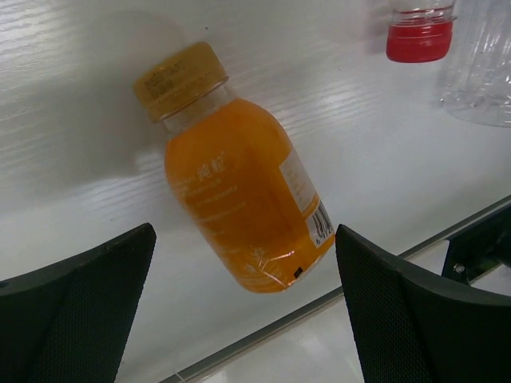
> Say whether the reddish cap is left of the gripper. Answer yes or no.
no
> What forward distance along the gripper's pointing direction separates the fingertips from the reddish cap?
about 8.1 cm
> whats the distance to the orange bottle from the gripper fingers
about 3.2 cm
